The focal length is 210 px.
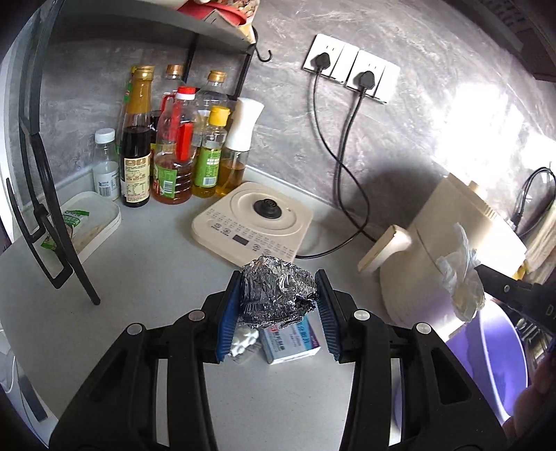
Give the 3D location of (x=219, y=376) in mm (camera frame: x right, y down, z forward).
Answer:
(-63, 169, 185)

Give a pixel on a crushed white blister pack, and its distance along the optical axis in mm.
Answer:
(245, 342), 209 mm

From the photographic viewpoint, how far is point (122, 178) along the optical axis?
0.295 metres

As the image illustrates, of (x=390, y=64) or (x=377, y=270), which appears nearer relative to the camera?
(x=390, y=64)

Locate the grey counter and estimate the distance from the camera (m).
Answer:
[156,278], 0.253 m

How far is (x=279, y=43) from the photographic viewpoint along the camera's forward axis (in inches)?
12.78

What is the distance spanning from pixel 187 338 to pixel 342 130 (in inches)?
16.95

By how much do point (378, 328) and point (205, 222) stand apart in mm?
310

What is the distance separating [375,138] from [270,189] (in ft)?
0.841

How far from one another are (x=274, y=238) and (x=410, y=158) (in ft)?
1.073

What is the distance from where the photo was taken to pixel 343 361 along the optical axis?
6.4 centimetres

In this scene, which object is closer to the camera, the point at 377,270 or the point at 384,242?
the point at 384,242

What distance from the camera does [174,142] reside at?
1.033 feet

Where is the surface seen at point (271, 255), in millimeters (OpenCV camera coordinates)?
(-9, 50, 324)

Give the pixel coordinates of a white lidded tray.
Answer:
[90, 219]

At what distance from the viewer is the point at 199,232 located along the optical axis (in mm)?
311

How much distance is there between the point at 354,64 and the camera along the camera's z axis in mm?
305

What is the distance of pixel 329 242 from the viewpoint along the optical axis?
0.446 meters

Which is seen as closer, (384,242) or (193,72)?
(384,242)

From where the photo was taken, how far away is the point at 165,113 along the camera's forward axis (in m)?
0.289
